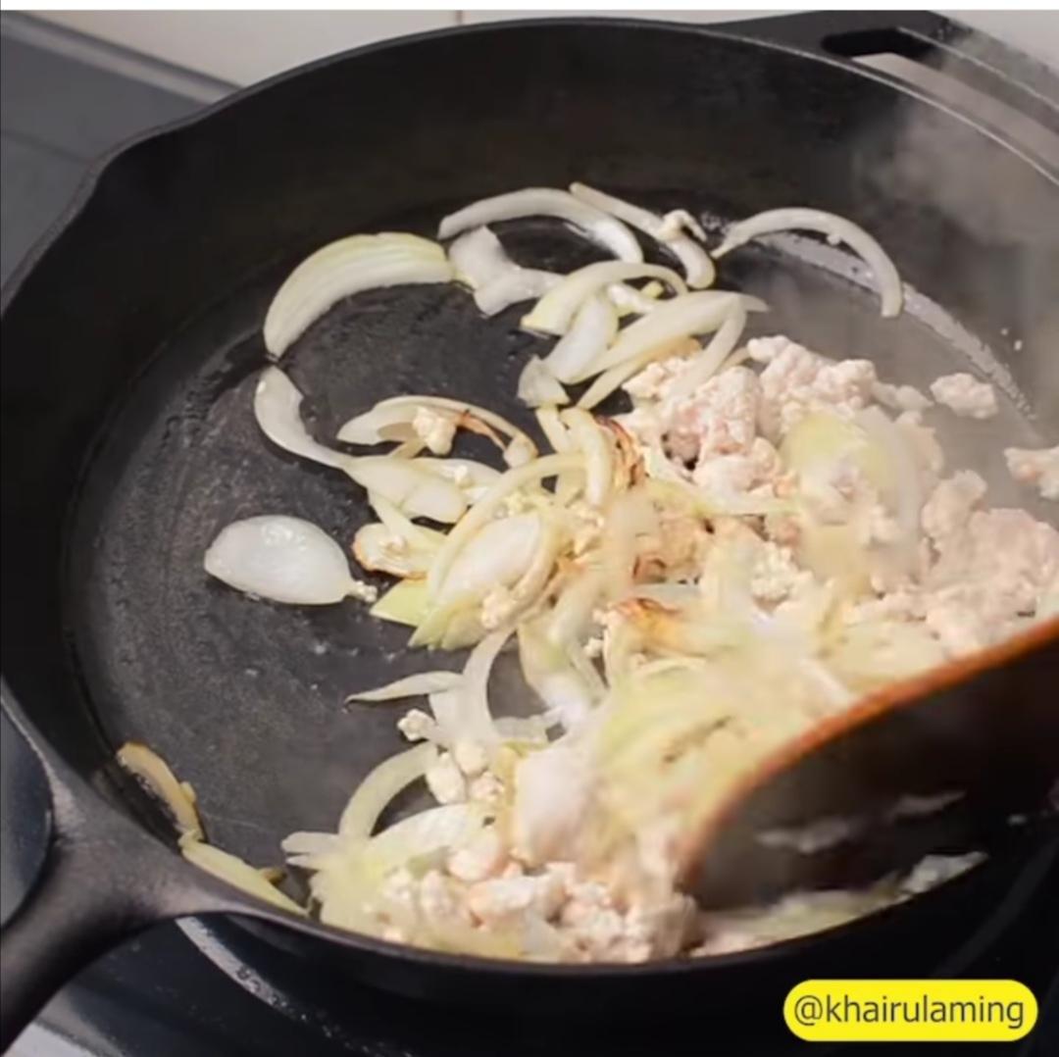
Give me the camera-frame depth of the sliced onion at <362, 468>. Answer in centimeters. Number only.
62.2
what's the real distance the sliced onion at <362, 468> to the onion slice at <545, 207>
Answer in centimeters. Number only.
10.6
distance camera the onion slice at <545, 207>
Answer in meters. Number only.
0.684
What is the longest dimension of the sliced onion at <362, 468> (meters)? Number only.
0.058
